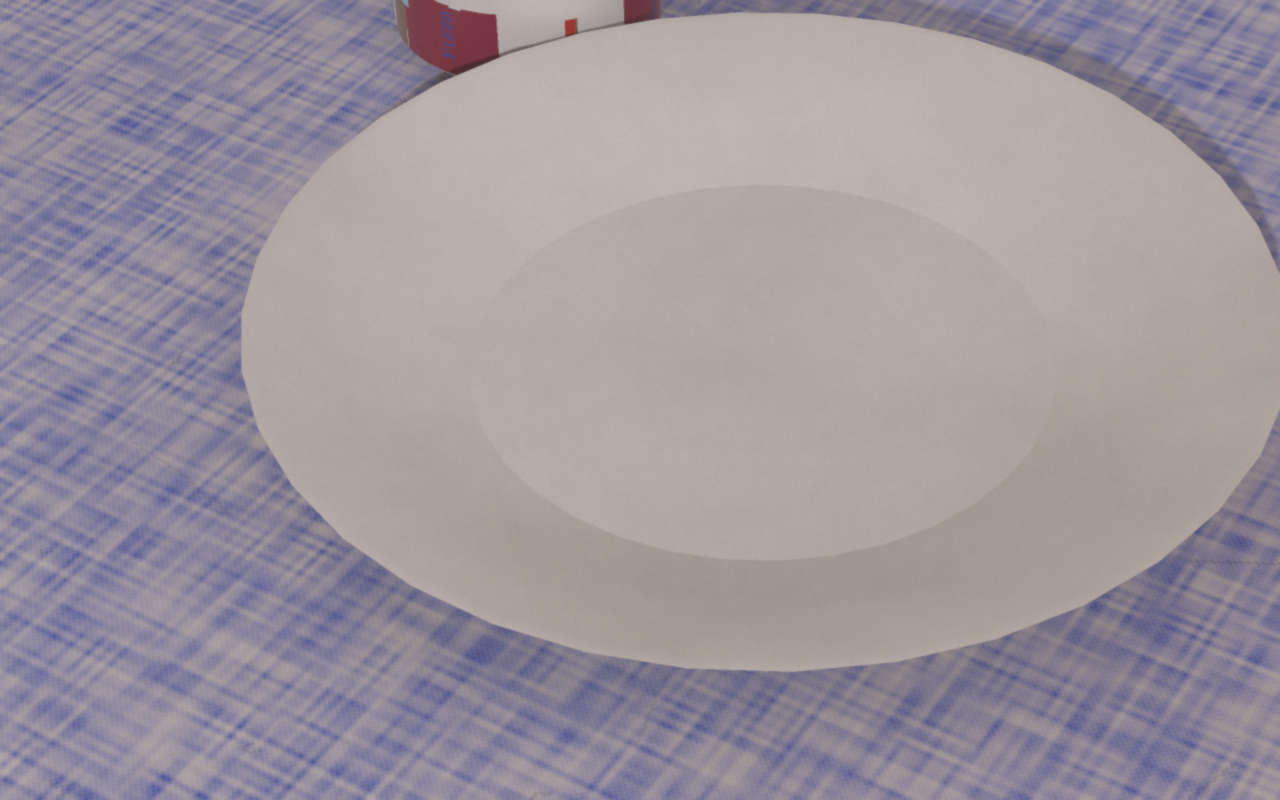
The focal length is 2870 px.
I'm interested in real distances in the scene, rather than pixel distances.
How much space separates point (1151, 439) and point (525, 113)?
0.176 meters

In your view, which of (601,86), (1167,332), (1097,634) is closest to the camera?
(1097,634)

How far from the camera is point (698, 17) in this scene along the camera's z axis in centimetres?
69.5

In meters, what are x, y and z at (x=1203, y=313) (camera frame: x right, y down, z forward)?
(0.120, -0.018, 0.612)

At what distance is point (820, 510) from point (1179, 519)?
74mm

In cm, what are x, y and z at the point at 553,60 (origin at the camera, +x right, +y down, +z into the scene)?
(-2.1, -8.1, 68.5)

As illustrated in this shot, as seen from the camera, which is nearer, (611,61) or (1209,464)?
(1209,464)

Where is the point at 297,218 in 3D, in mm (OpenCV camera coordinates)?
(-76, -40, 638)

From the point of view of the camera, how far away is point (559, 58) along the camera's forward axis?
0.685 metres

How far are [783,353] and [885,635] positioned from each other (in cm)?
10.3

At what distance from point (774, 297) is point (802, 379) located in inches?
1.14

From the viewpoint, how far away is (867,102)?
680mm

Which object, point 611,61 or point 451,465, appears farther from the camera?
point 611,61

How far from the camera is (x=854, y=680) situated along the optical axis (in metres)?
0.554

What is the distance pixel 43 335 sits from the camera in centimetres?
64.2

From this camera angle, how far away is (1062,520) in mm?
570

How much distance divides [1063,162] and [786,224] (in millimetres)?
65

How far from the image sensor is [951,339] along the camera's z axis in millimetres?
626

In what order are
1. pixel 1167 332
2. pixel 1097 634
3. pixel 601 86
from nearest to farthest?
pixel 1097 634 < pixel 1167 332 < pixel 601 86

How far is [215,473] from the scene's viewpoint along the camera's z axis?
605 mm

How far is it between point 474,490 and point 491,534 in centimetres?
1.7

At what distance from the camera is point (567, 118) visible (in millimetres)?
677
